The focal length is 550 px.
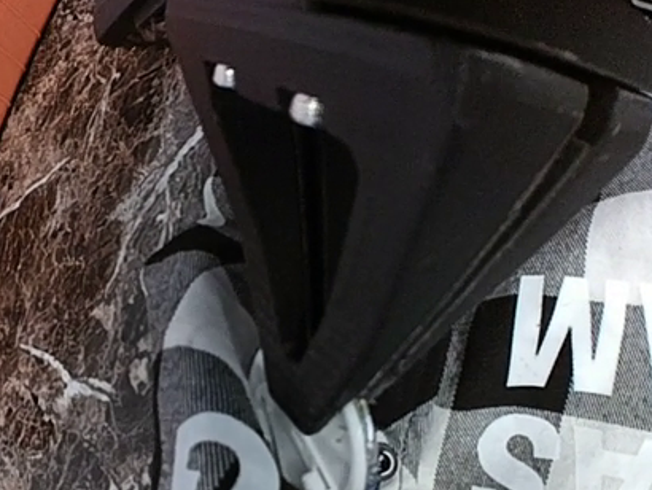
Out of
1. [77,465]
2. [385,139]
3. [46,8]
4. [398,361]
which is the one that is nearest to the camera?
[385,139]

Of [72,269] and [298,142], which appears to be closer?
[298,142]

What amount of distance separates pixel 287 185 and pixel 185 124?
184mm

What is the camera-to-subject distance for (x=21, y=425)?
24.3cm

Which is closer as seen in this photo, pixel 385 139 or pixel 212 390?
pixel 385 139

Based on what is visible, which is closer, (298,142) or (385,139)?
(385,139)

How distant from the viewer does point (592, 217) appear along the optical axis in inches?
6.30

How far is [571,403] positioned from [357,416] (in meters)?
0.092

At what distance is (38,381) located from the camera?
0.808ft

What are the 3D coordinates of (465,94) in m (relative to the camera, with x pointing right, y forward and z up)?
(0.011, 0.043, 0.012)

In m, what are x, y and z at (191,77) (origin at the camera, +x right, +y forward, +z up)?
(-0.022, 0.086, 0.028)

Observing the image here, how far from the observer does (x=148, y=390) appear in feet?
0.752

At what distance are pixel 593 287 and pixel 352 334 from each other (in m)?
0.113

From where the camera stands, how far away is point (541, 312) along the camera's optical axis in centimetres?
16.1

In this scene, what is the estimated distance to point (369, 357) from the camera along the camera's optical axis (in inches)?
3.05

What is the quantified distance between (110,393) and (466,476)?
164mm

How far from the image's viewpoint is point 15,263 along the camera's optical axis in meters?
0.271

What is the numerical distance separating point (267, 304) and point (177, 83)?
20.6 centimetres

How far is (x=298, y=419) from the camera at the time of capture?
100mm

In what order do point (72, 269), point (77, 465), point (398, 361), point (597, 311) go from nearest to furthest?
point (398, 361) → point (597, 311) → point (77, 465) → point (72, 269)

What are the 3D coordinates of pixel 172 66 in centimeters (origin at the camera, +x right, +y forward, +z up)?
(-7.9, 27.2, 9.7)

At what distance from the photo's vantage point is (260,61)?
0.218ft

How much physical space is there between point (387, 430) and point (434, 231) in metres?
0.125
